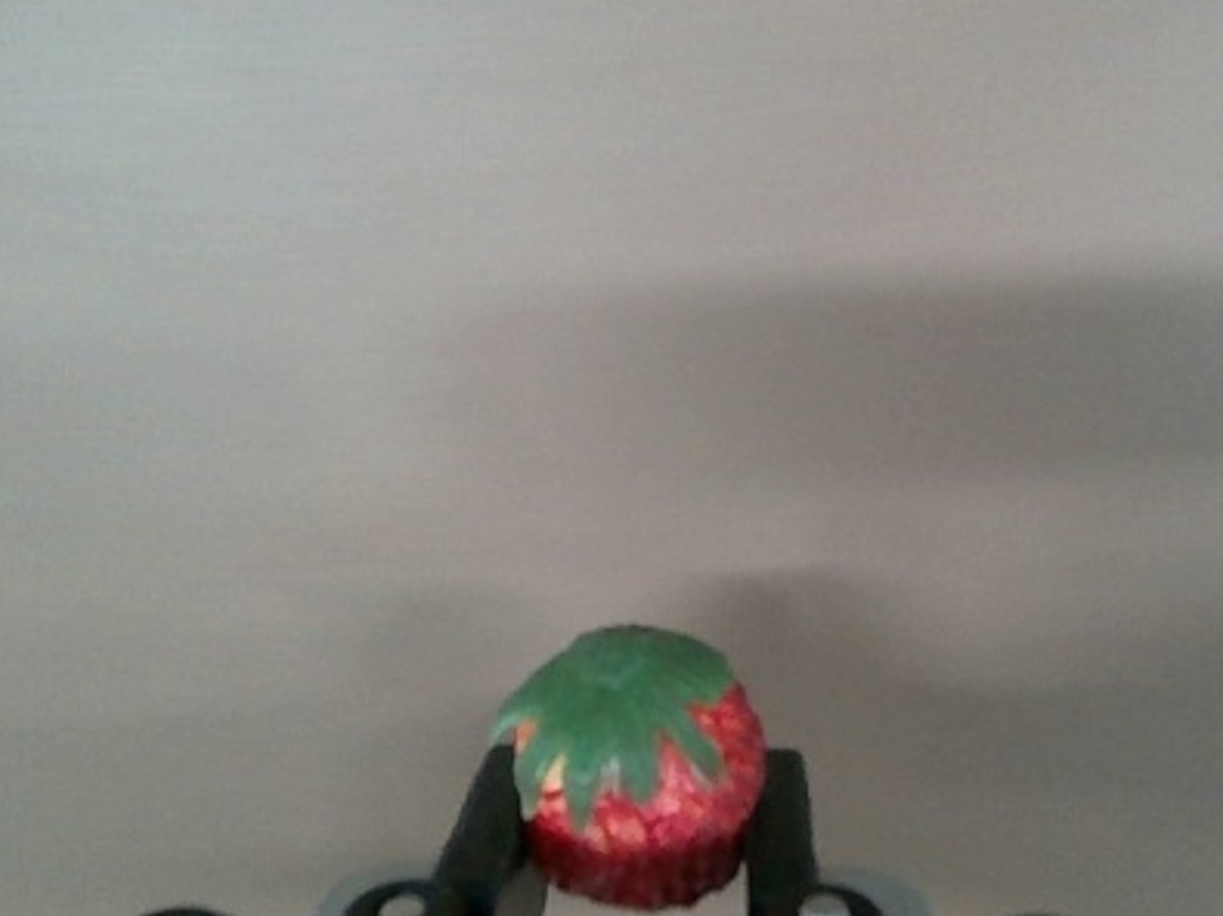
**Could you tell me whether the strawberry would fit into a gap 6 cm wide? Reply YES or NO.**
YES

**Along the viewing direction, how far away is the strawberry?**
13.6 cm

